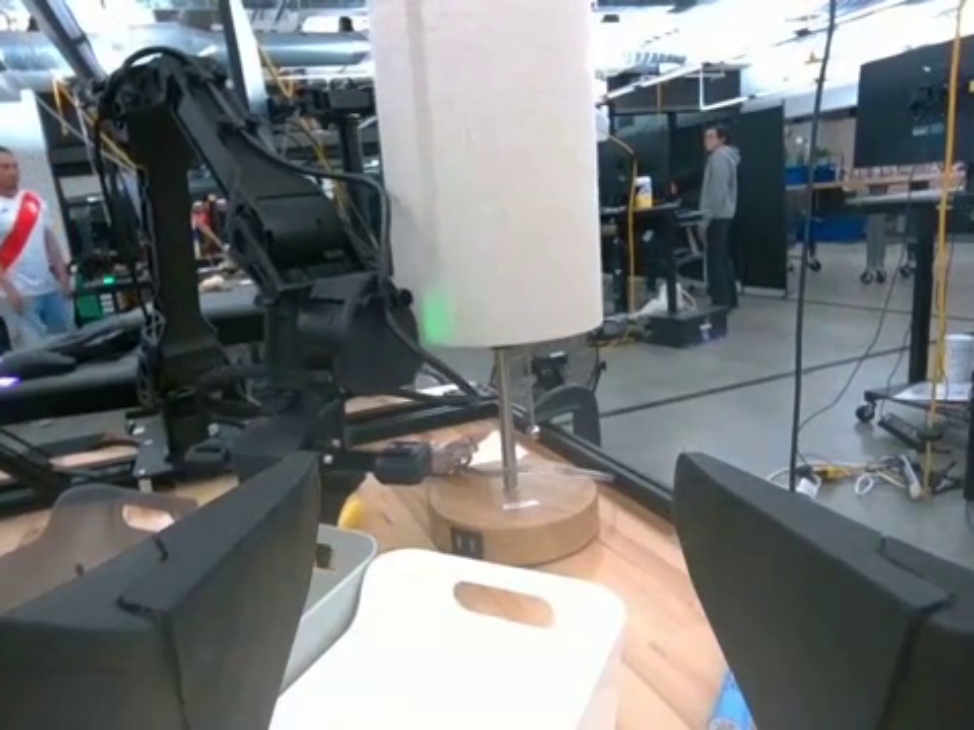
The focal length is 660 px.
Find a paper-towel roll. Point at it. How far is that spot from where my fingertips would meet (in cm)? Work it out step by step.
Where the fingertips would meet: at (501, 482), depth: about 10.9 cm
Paper-towel roll: at (488, 124), depth: about 39.6 cm
Ahead = object depth - fingertip depth = 39.6 - 10.9 = 28.7 cm
Right of the fingertips: about 2.0 cm
Down from the fingertips: about -16.7 cm
Straight-line distance = sqrt(ahead^2 + right^2 + down^2) = sqrt(28.7^2 + 2.0^2 + (-16.7)^2) = 33.3 cm
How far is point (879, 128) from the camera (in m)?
2.733
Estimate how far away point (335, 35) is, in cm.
492.0
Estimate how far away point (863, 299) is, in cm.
503.1
